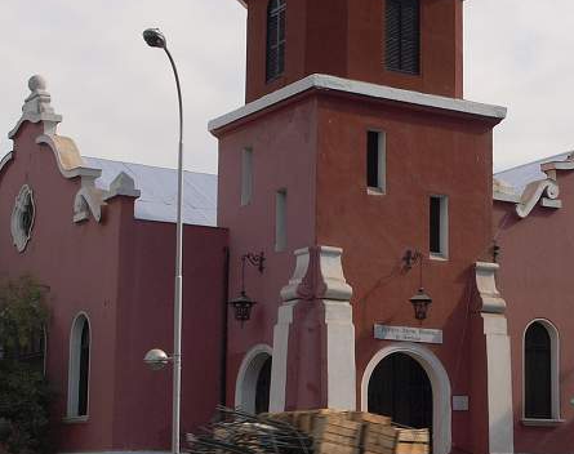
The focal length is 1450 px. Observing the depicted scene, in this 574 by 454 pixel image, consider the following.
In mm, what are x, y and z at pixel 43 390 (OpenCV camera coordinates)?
(-5604, 3762, 33959)

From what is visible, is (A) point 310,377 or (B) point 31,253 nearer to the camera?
(A) point 310,377

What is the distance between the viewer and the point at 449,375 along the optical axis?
3085 centimetres

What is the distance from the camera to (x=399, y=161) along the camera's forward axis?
103 ft

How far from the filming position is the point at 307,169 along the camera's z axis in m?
30.4

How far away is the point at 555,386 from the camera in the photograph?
1286 inches

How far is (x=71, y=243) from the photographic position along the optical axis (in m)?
35.3

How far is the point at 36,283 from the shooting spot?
35220mm

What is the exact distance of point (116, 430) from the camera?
3199 centimetres

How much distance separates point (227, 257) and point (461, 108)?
20.4 ft

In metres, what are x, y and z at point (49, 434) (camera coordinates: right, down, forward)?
(-5.51, 4.82, 34.30)

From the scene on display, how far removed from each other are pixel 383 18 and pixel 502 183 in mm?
4787

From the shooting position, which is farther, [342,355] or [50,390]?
[50,390]

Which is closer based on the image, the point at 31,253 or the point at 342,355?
the point at 342,355

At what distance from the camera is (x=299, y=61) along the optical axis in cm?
3151

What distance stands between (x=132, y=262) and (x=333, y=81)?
20.6 ft

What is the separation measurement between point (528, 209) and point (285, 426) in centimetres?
1532

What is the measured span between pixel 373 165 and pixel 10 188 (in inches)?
481

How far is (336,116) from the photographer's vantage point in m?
30.7

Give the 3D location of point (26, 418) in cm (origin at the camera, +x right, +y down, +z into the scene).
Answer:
(-587, 433, 3329)

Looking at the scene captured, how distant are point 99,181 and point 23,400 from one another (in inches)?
385
